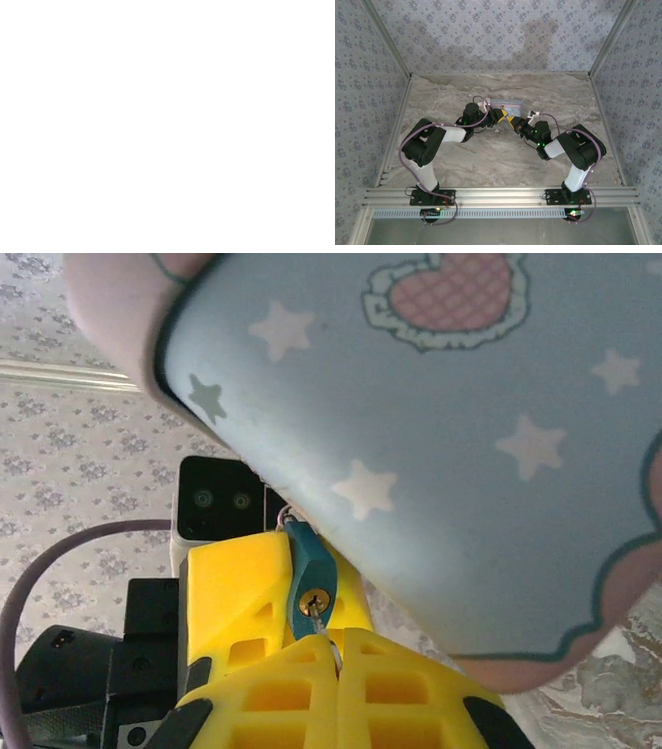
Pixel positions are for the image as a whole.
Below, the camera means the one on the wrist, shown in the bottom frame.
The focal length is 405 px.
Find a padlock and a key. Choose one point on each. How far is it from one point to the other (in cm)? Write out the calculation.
Padlock: at (308, 574), depth ~ 9.9 cm
Key: at (320, 624), depth ~ 10.4 cm
Difference in the image plane ~ 1.4 cm
Depth difference = 10.4 - 9.9 = 0.5 cm
Distance = sqrt(difference in the image plane**2 + depth difference**2) = sqrt(1.4**2 + 0.5**2) = 1.5 cm
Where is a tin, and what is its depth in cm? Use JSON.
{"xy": [445, 460], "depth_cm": 4.5}
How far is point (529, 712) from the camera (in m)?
0.211
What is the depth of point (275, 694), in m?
0.072
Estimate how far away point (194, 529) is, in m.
0.183
